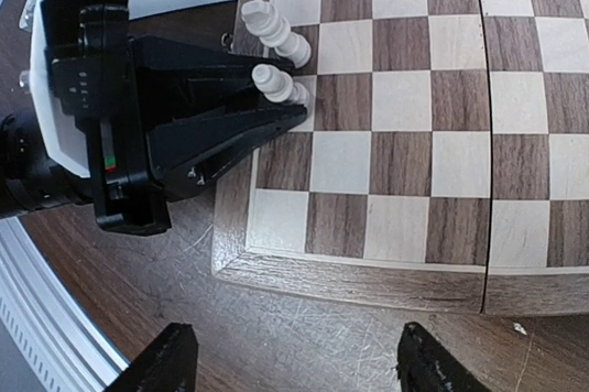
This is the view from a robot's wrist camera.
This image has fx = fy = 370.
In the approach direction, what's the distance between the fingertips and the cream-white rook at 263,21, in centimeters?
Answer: 10.3 centimeters
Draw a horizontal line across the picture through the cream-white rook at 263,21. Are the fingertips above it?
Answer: no
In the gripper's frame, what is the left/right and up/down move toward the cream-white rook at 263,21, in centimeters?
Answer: 1.2 centimeters left / 7.4 centimeters up
